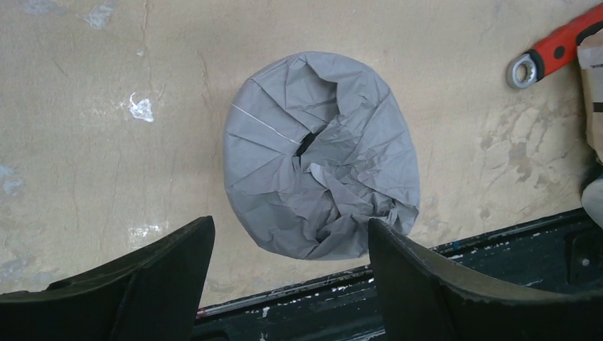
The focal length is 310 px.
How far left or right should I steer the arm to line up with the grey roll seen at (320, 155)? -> 1.5 cm right.
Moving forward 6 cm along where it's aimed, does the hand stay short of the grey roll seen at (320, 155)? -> No.
